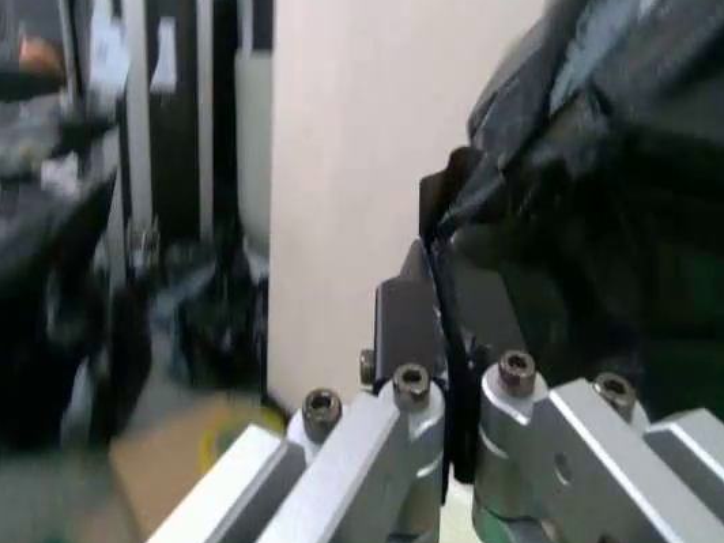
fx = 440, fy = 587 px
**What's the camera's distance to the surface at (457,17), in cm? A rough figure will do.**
Around 39 cm.

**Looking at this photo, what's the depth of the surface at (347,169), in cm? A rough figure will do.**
53 cm.

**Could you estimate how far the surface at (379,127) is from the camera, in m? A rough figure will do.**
Approximately 0.48 m.

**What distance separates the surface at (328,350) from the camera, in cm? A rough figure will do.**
The surface at (328,350) sits about 63 cm away.

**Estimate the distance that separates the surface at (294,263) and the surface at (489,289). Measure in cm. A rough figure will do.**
About 55 cm.

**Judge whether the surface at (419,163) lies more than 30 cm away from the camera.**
Yes.

